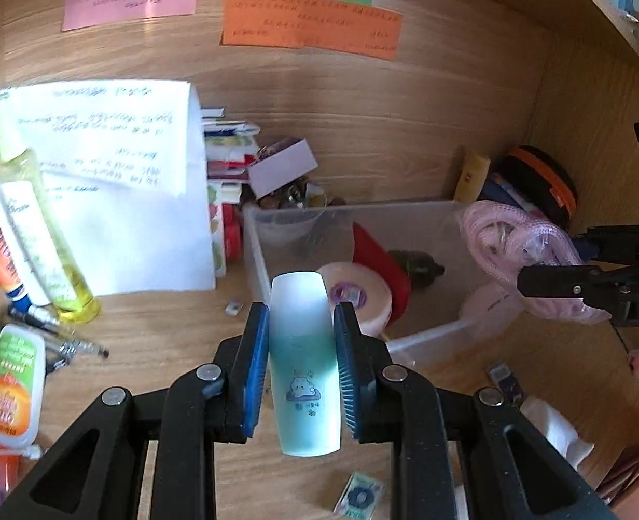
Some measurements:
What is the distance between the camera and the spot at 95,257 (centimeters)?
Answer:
23.6 cm.
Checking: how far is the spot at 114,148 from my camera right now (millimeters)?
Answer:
156 mm.
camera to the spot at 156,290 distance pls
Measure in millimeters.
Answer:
291 mm.
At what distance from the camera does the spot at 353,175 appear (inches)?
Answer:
16.3 in.
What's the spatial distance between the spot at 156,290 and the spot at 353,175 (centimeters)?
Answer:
28.1 cm.
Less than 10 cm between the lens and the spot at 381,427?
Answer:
Yes.
